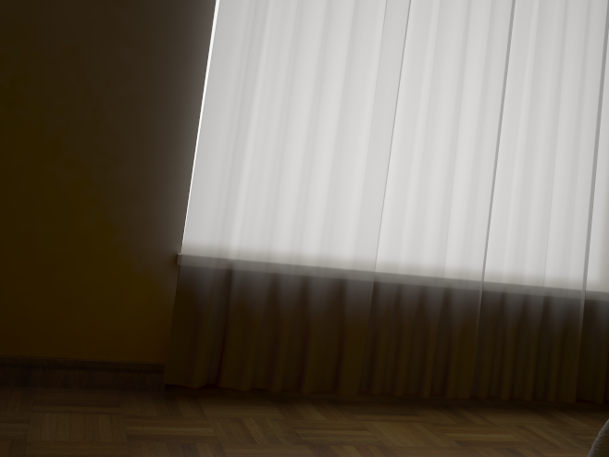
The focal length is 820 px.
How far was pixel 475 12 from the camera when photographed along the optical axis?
10.2 ft

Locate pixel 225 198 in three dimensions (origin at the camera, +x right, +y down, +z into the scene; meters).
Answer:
(-0.27, -0.11, 2.88)

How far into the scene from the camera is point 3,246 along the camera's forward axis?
2813 mm

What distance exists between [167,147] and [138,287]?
1.62ft

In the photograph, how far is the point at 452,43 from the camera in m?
3.10

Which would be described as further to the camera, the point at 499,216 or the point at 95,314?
the point at 499,216

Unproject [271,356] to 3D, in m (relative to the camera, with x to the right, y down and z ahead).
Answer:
(-0.11, 0.45, 3.00)

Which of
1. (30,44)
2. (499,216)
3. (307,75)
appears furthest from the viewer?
(499,216)

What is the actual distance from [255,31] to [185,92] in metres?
0.33

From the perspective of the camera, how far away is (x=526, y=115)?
321 cm

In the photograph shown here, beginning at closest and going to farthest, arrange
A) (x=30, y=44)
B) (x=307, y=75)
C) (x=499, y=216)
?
(x=30, y=44) → (x=307, y=75) → (x=499, y=216)

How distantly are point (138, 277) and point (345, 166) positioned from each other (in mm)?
830

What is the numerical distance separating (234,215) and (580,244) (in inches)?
55.8

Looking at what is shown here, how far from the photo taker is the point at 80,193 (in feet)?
9.39

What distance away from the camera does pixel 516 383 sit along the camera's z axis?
329 centimetres

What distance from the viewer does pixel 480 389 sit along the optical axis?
3236mm

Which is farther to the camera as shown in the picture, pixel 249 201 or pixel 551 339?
pixel 551 339

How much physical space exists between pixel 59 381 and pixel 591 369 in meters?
2.05

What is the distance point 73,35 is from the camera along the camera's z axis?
2809 mm

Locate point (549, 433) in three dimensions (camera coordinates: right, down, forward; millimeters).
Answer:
(871, 723, 2974)

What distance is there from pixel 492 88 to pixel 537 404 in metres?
1.30

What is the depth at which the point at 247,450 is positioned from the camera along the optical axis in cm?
245

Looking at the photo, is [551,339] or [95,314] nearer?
[95,314]
